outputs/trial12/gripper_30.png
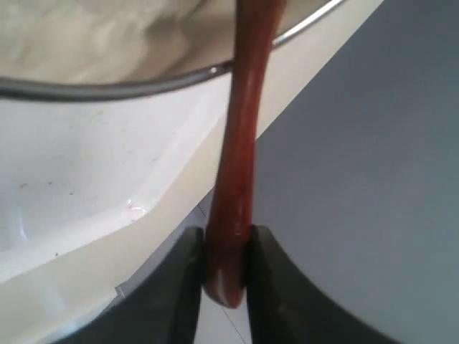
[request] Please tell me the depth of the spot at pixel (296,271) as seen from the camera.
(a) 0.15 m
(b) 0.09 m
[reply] (b) 0.09 m
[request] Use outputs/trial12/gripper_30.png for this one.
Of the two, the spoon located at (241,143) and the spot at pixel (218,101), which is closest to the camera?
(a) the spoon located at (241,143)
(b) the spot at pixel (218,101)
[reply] (a) the spoon located at (241,143)
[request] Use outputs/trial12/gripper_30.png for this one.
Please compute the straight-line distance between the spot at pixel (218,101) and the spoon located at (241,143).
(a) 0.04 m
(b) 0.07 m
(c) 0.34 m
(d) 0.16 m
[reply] (d) 0.16 m
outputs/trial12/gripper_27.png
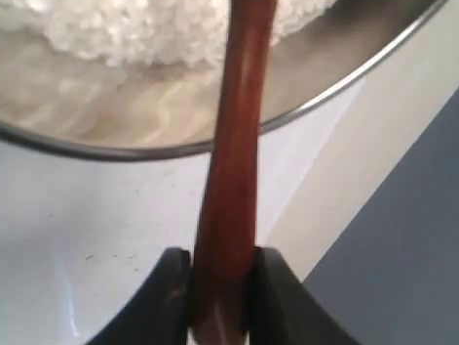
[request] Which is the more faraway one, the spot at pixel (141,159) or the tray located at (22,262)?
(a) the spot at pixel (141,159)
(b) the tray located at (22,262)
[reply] (b) the tray located at (22,262)
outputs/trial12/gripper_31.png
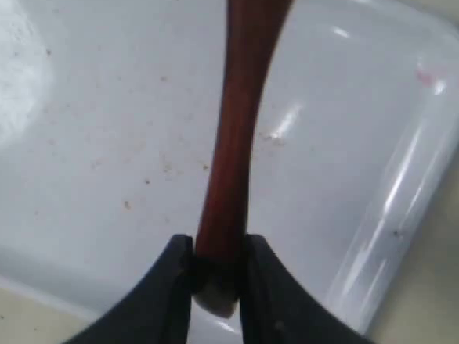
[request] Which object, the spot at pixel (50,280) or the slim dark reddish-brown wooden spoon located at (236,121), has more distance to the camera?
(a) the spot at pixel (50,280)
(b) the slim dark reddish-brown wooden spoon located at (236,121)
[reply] (a) the spot at pixel (50,280)
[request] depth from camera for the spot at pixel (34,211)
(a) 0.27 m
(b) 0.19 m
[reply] (b) 0.19 m
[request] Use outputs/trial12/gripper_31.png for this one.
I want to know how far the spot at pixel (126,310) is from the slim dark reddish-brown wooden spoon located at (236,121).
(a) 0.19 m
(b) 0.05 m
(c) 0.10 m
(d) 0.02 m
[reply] (b) 0.05 m
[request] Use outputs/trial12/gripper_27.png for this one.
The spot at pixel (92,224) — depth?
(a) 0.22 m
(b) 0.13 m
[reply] (a) 0.22 m
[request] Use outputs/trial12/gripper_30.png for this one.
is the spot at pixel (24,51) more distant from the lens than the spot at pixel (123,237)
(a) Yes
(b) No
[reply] (b) No
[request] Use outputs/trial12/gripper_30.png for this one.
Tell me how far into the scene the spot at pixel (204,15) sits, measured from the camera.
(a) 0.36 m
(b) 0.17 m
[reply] (b) 0.17 m
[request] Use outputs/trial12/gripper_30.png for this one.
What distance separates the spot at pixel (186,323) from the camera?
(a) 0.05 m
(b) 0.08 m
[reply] (b) 0.08 m
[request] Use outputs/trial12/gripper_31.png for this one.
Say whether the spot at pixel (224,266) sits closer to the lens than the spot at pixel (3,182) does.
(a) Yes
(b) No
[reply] (a) Yes
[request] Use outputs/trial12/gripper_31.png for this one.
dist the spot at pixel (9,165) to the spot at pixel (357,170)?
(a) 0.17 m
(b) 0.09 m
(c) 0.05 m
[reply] (a) 0.17 m
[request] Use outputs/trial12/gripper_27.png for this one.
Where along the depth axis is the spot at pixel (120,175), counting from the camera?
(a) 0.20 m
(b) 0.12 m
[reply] (a) 0.20 m
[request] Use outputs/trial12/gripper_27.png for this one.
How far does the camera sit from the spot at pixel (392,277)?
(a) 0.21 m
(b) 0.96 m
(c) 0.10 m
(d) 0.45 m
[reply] (d) 0.45 m
